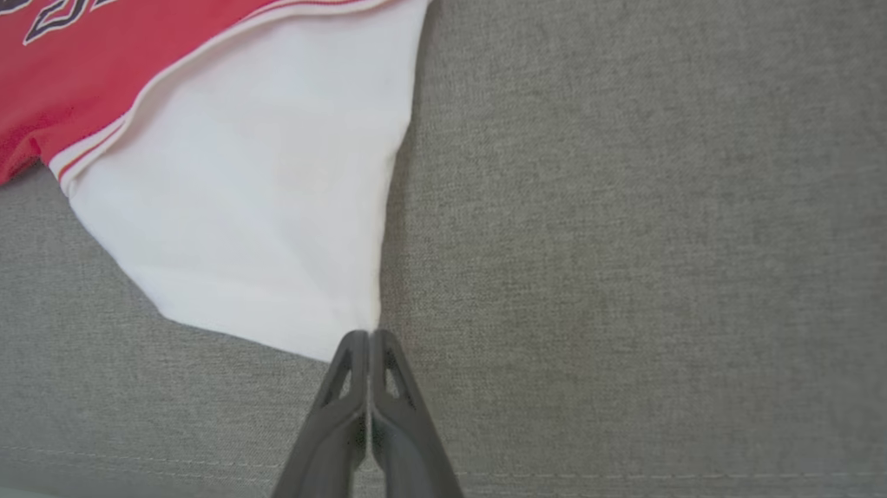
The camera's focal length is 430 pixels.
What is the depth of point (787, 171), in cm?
10.4
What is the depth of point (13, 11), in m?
0.217
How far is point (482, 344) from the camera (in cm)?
12.7
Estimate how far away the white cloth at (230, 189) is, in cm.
15.2
